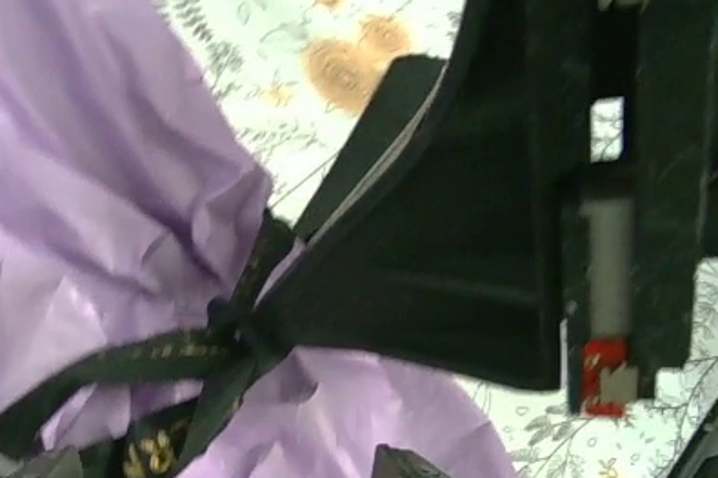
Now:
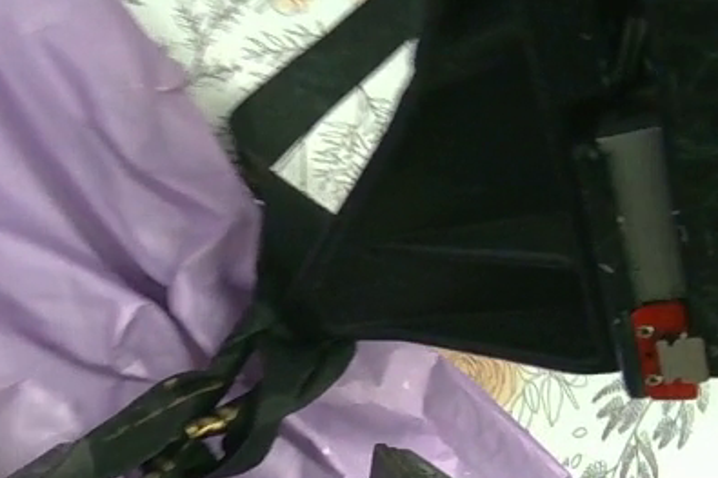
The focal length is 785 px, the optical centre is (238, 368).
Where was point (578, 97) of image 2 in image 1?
moved
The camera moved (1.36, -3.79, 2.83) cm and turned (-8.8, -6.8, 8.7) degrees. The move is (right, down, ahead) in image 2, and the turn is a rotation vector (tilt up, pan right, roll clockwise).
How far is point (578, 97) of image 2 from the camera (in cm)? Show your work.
Same point in image 1: it moved, so can't triangulate
Estimated depth: about 11.2 cm
